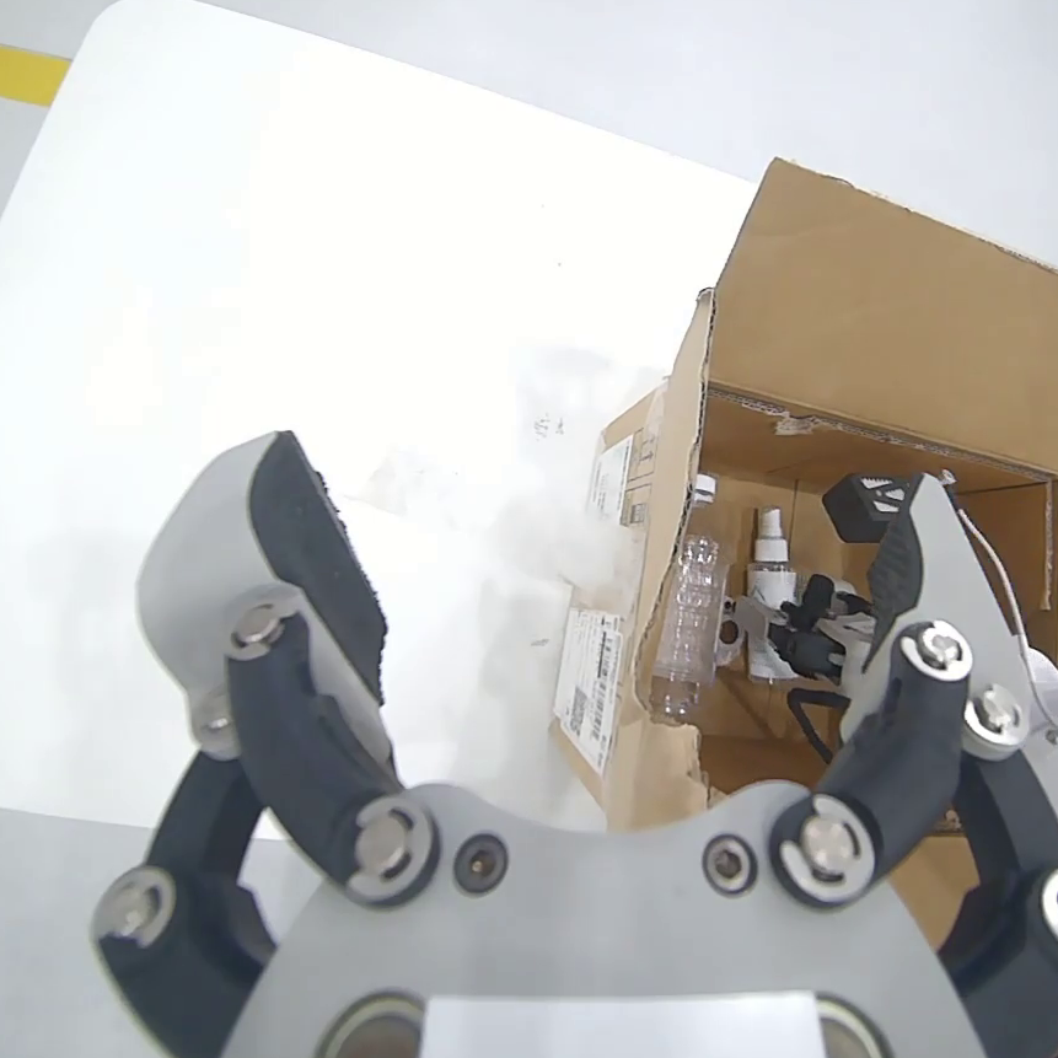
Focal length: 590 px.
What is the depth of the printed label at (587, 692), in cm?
35.0
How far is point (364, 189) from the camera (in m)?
0.457
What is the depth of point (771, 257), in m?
0.293
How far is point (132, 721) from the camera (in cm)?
36.1
